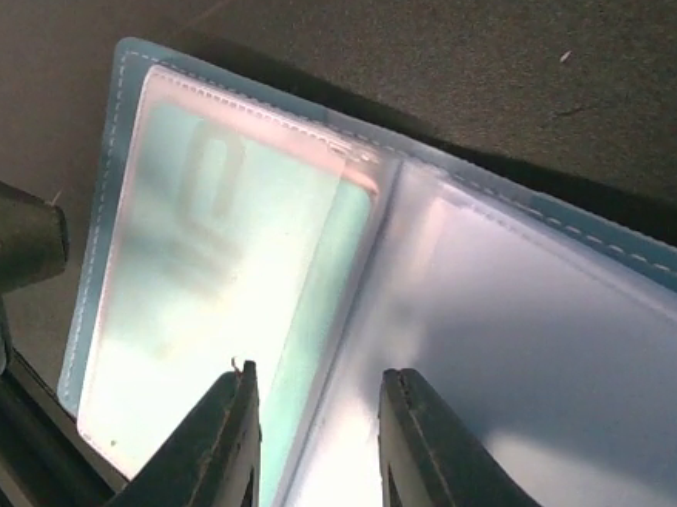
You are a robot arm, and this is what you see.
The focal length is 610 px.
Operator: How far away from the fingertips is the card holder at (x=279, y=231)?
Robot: around 3.2 cm
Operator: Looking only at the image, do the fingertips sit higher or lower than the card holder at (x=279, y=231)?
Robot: lower
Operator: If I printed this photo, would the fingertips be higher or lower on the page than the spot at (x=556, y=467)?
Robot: higher
